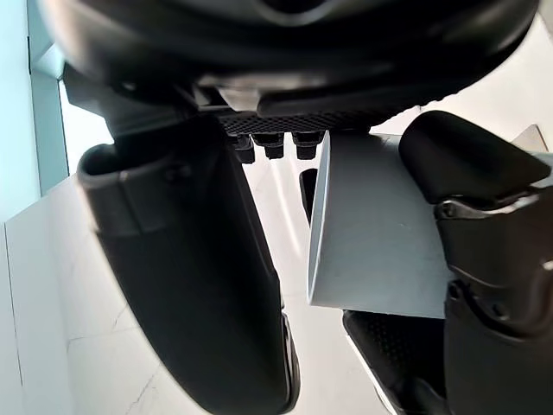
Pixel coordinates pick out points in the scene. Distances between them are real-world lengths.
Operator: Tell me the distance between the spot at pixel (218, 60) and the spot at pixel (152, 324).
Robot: 2.3 in
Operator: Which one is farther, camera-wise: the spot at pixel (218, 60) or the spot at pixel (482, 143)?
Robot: the spot at pixel (482, 143)
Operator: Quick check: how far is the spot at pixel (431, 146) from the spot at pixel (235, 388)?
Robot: 3.3 in
